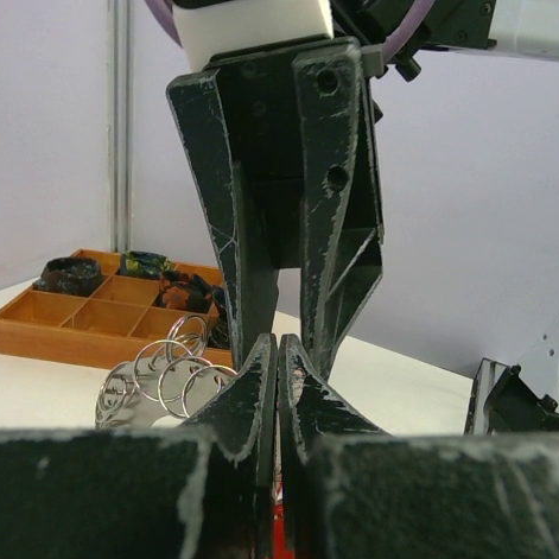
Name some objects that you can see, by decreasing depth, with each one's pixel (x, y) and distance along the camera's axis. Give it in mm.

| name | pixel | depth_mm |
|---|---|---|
| dark crumpled cloth | [135, 264] | 709 |
| dark crumpled cloth | [179, 290] | 644 |
| dark crumpled cloth | [71, 275] | 638 |

